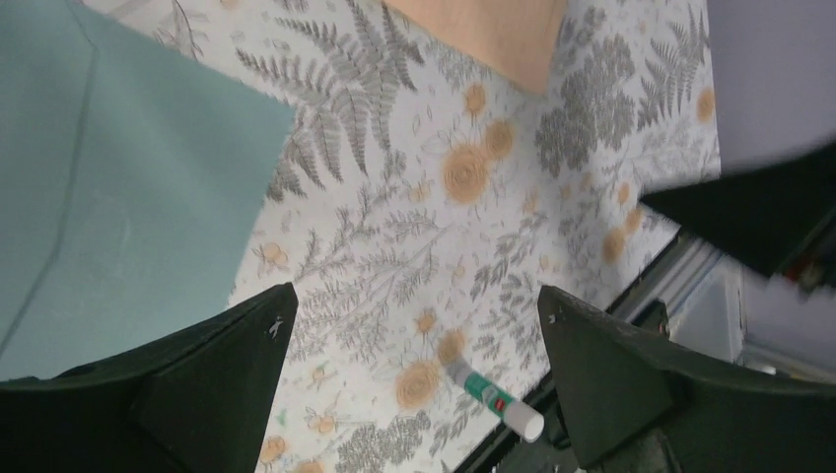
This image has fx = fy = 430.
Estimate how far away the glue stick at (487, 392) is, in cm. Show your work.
True size ≈ 9.0 cm
Edges: (449, 364), (541, 433)
Apparent size = √((541 - 449)² + (433 - 364)²) = 115 px
Distance = focal length × true size / apparent size = 430 × 9.0 / 115 = 33.7 cm
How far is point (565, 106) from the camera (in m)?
0.371
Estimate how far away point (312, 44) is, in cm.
24.5
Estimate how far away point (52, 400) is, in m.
0.052
